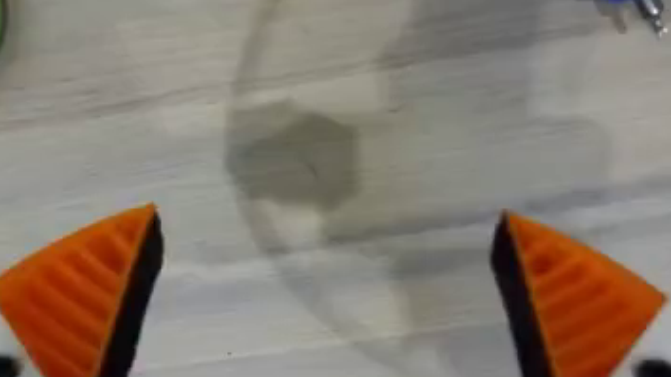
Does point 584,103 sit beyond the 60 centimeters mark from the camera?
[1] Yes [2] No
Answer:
[2] No
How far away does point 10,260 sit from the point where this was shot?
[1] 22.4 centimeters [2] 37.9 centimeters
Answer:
[2] 37.9 centimeters
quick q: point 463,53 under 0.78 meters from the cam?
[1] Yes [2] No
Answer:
[1] Yes
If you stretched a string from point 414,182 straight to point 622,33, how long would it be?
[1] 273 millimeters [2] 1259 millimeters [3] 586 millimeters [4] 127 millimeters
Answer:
[4] 127 millimeters
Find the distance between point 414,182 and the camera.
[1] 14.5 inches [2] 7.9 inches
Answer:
[1] 14.5 inches
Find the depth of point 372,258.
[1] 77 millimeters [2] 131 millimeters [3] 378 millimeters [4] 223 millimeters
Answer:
[3] 378 millimeters
